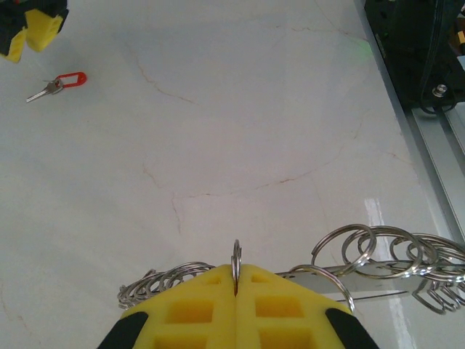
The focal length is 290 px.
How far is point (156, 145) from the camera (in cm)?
31.7
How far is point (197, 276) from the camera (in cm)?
8.3
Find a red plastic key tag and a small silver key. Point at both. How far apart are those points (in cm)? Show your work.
Red plastic key tag: pixel (81, 80), depth ≈ 39.3 cm
Small silver key: pixel (54, 86), depth ≈ 39.3 cm
Gap across the image ≈ 4.0 cm
Depth gap = 39.3 − 39.3 = 0.0 cm
Total distance = √(gap across the image² + depth gap²) = √(4.0² + 0.0²) = 4.0 cm
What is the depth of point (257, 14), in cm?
42.4
